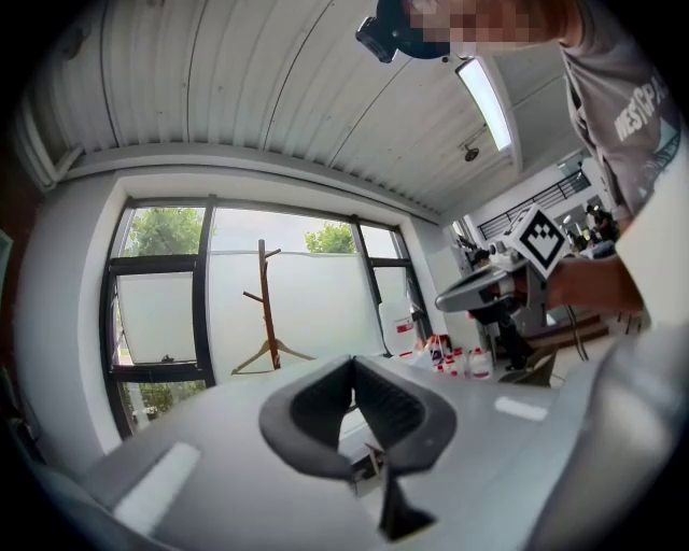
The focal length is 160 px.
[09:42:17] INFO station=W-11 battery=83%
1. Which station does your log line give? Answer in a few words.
Station W-11
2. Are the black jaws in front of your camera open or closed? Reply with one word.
Closed
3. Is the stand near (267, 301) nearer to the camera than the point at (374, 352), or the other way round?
The stand near (267, 301)
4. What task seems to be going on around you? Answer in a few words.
Someone operating handheld grippers
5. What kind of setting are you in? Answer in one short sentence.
You are in a bright indoor room with large, partly frosted windows.
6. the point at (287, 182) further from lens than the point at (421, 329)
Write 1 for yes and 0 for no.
0
